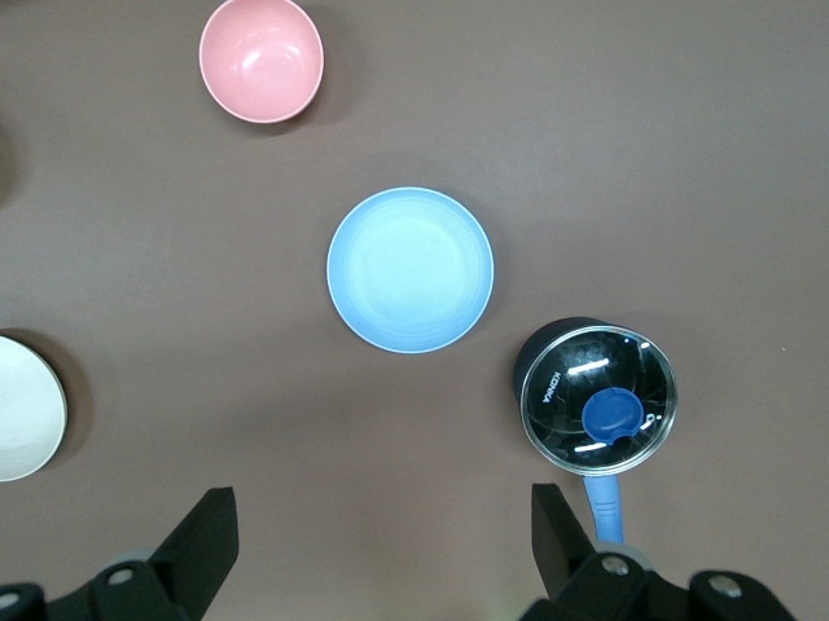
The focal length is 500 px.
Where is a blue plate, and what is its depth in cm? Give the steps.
Position in the image: (409, 269)
Opposite edges: (327, 271), (494, 271)
Apparent size = 494 - 327 = 167 px
Actual size: about 20.2 cm
Depth = focal length * actual size / apparent size = 500 * 20.2 / 167 = 60.5 cm
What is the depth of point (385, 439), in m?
0.66
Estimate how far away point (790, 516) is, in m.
0.65
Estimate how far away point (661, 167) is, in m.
0.59
